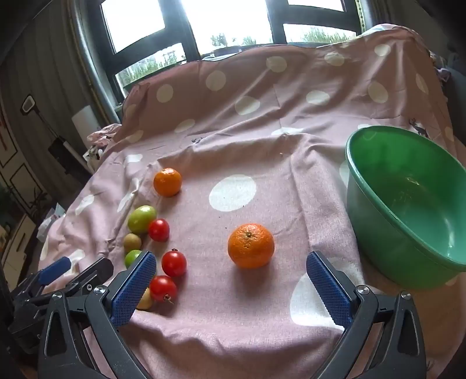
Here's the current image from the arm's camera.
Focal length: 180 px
1. If you measured both the large orange at (251, 246) and the cherry tomato at (174, 261), which would turn out narrower?
A. the large orange
B. the cherry tomato
B.
2. Left or right: which way does the cherry tomato at (174, 261) travel to reach the large orange at (251, 246) in this shot?
A. right
B. left
A.
3. Does the cherry tomato at (174, 261) appear to the left or to the right of the pink spotted cloth at (254, 128) in the frame?
A. right
B. left
B.
4. Image-space vertical direction of the pink spotted cloth at (254, 128) relative to the cherry tomato at (174, 261): up or down?
A. down
B. up
B.
